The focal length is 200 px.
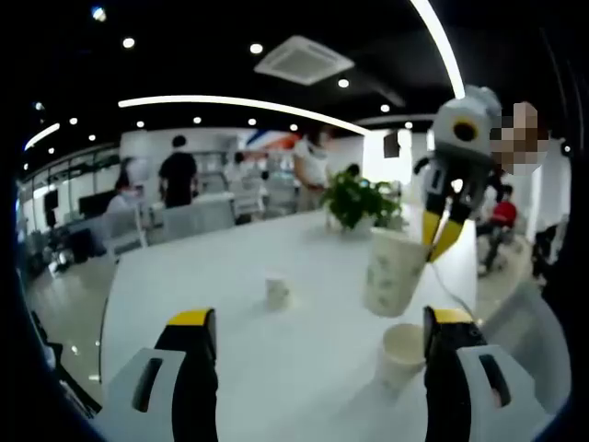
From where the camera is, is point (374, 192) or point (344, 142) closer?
point (374, 192)

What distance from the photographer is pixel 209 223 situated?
103.6cm

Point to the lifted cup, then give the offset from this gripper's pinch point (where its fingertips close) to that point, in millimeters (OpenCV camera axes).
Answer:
[393, 271], offset (78, -8, 47)

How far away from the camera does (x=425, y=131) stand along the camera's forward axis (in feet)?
14.239

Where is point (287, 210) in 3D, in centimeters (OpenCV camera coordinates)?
(-19.4, -11.9, 145.8)

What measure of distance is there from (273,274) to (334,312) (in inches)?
6.53

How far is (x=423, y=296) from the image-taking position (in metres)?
0.449

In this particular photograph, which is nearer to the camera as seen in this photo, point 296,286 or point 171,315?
point 171,315

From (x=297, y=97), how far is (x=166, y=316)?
464.9 centimetres

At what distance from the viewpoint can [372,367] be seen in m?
0.262

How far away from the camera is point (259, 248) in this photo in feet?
2.642

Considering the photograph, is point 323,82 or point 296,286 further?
point 323,82

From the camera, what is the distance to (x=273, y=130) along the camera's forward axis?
5110 mm

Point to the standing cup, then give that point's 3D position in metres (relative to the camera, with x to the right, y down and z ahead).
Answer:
[402,350], at (0.109, 0.151, 0.186)

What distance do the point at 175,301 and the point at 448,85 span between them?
176.64 inches

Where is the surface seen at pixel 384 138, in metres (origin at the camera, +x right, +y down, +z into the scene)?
(0.924, -1.145, 2.260)

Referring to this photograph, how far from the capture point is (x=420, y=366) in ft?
0.547

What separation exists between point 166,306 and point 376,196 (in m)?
0.886

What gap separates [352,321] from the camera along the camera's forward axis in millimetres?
387
